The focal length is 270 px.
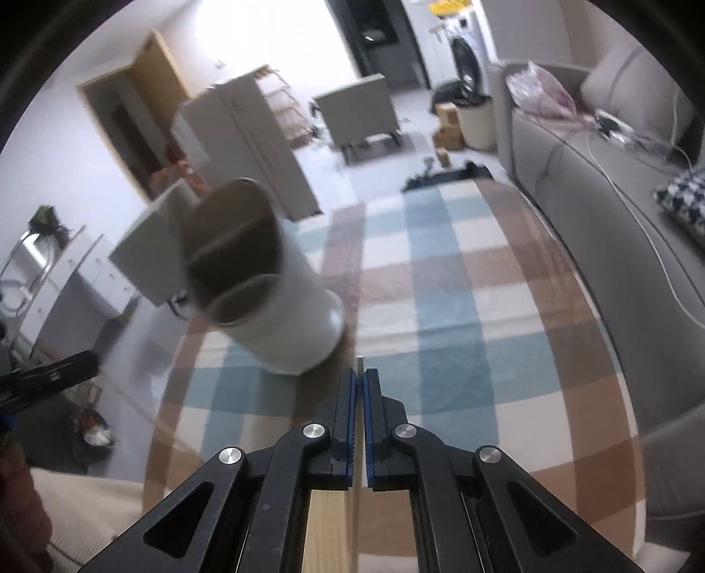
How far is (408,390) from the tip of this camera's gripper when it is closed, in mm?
128

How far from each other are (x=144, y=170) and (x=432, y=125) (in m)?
3.46

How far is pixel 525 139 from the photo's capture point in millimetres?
610

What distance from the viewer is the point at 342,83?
1947 mm

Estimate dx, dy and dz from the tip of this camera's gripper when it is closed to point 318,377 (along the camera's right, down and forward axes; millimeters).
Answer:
(-46, 39, 154)

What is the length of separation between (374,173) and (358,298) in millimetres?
1231

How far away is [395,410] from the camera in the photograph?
90mm

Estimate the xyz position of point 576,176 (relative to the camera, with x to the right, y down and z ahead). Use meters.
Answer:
(0.488, -0.294, 0.414)

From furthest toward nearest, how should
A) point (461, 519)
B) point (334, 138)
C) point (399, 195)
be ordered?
point (334, 138) > point (399, 195) > point (461, 519)

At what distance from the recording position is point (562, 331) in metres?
0.22

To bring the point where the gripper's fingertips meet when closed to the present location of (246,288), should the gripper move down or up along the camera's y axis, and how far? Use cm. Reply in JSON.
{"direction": "up", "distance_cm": 5.3}

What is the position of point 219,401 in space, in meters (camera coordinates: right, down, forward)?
(-0.183, 0.123, 0.305)

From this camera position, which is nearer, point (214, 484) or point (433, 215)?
point (214, 484)

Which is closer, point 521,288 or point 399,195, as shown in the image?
point 521,288

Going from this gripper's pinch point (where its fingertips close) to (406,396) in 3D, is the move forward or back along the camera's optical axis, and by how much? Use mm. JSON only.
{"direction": "forward", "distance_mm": 110}

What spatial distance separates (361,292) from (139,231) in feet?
3.42

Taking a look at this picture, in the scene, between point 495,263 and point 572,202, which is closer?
point 495,263

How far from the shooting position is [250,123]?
2.401ft

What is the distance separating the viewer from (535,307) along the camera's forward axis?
243 mm

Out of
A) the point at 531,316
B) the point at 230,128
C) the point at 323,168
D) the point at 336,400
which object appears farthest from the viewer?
the point at 323,168

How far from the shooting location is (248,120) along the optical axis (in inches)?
28.37

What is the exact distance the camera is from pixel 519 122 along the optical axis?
59.8cm

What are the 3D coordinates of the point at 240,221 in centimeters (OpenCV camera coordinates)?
(-12.2, -8.7, 24.9)

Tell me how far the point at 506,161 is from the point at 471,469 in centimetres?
116.4

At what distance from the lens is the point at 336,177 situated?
1459 millimetres

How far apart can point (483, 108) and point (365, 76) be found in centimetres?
204.4

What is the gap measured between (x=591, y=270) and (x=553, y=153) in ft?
1.02
